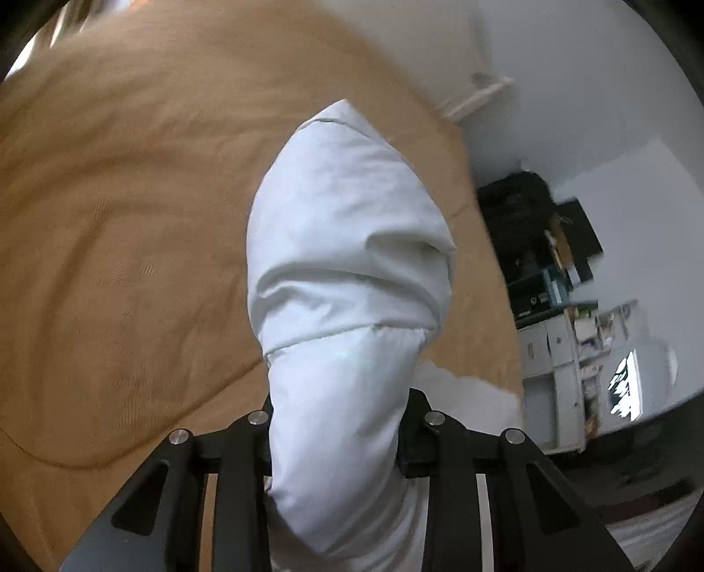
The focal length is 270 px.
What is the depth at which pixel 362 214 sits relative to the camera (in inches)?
2.97

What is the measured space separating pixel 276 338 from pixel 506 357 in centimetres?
62.5

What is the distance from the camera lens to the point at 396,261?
3.05 inches

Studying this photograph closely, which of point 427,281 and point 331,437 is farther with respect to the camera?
point 427,281

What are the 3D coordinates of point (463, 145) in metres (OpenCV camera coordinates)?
(0.621, -0.796, 1.182)

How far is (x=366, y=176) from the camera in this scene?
8.1 cm

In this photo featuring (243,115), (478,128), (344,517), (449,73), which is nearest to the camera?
(344,517)

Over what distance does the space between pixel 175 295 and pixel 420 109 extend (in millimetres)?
1097

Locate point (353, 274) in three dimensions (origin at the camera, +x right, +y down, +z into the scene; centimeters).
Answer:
(0.2, -0.6, 7.6)

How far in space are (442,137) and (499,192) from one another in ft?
2.531

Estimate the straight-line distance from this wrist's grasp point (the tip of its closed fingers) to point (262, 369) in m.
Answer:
0.104

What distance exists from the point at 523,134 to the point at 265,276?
2.084 m

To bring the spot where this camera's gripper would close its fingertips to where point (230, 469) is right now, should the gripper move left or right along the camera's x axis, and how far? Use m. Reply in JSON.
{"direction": "left", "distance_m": 0.031}

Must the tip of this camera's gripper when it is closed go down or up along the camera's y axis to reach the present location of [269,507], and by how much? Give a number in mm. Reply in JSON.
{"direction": "down", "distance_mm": 25}

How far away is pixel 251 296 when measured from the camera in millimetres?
82

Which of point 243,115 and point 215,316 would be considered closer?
point 215,316

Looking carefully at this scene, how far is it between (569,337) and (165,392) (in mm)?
1752

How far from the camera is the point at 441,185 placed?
0.624 m

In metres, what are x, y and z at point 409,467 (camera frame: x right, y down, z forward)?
(0.018, 0.050, 0.067)

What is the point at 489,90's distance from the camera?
1079 mm

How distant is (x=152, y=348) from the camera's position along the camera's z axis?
15.1 cm

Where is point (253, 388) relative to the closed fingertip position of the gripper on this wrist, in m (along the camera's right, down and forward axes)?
(-0.073, 0.038, 0.065)

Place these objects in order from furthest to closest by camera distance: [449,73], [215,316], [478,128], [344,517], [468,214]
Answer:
[478,128]
[449,73]
[468,214]
[215,316]
[344,517]

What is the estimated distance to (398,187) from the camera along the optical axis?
0.276ft

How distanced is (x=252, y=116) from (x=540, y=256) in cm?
180.8

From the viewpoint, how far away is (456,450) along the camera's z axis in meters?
0.063

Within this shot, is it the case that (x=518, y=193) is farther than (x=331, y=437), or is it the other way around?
(x=518, y=193)
